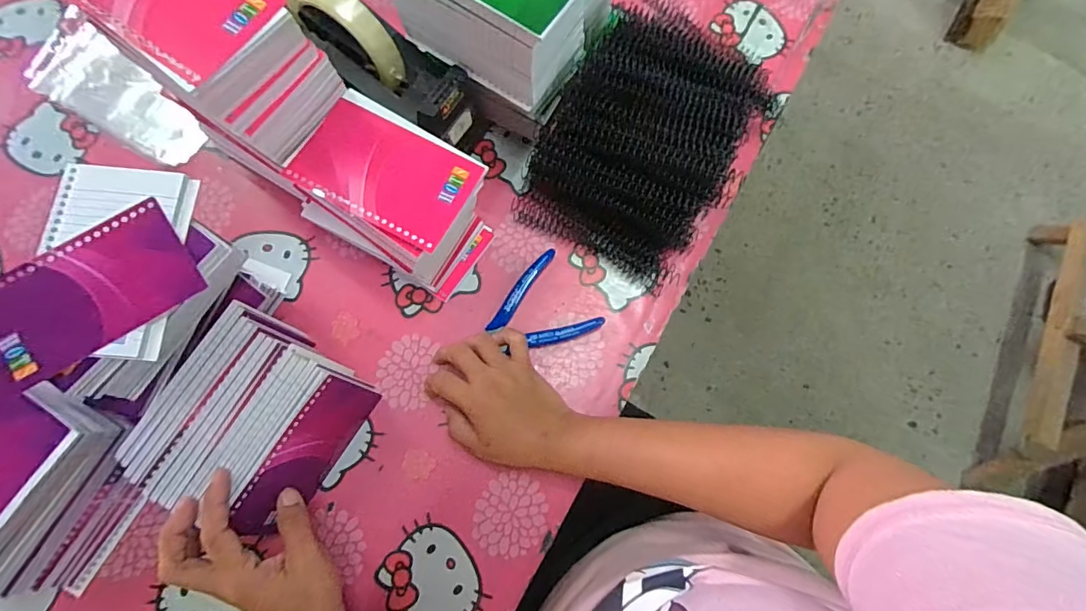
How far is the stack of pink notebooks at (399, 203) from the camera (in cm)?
41.8
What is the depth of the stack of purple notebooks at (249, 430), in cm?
38.2
